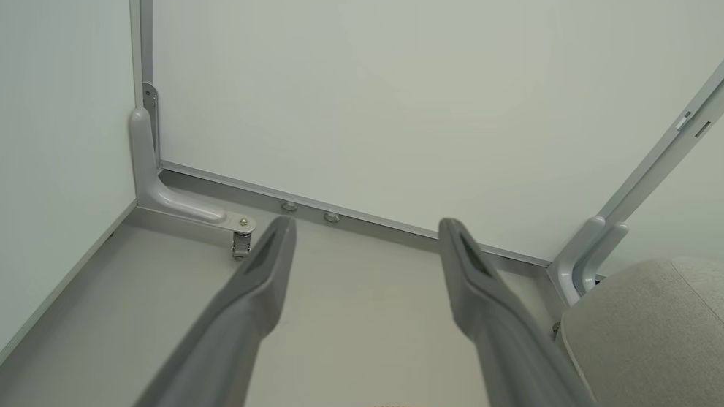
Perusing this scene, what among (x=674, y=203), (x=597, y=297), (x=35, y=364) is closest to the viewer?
(x=35, y=364)

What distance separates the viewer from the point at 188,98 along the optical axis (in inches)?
25.79

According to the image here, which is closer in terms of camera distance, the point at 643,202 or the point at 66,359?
the point at 66,359

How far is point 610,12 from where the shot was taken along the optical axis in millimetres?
551

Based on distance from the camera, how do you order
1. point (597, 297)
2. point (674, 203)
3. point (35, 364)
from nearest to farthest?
point (35, 364) → point (597, 297) → point (674, 203)

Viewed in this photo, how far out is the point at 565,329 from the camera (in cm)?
61.1

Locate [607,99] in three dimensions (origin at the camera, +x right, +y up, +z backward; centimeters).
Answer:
(43.7, 18.6, -63.7)

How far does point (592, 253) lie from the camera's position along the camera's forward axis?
0.812 m

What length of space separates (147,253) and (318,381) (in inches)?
13.65

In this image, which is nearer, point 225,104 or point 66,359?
point 66,359

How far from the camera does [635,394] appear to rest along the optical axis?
46.3 cm

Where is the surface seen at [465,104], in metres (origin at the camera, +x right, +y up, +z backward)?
(0.186, 0.177, -0.652)

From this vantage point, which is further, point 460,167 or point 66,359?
point 460,167

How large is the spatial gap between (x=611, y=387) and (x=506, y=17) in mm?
572

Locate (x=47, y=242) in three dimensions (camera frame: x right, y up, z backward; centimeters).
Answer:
(-38.6, -4.8, -42.4)

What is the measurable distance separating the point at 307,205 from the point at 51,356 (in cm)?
47.7

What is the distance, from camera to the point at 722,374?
15.43 inches

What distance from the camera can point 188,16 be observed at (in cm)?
57.3

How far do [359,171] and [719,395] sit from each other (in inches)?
23.93

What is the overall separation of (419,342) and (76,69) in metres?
0.623

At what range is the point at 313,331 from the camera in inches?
22.43

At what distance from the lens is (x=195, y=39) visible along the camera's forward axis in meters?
0.593

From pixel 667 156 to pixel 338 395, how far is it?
2.490 ft
